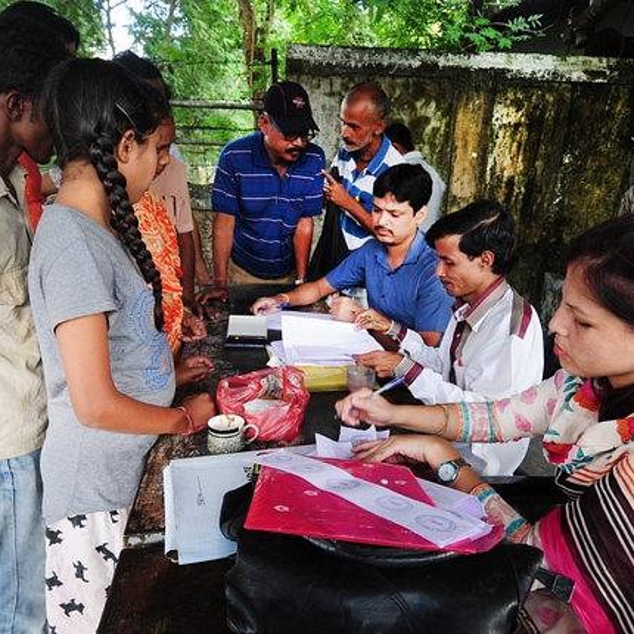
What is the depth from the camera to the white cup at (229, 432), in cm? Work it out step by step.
Edge pixels: (206, 434), (259, 434)
True size across the view: about 12.3 cm
Apparent size = 259 - 206 = 53 px
Focal length: about 560 px
Depth = focal length * true size / apparent size = 560 * 12.3 / 53 = 130.0 cm
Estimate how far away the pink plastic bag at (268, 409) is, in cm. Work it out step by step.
Edge pixels: (215, 399), (309, 399)
True size across the view: about 24.7 cm
Apparent size = 309 - 215 = 94 px
Depth = focal length * true size / apparent size = 560 * 24.7 / 94 = 147.1 cm
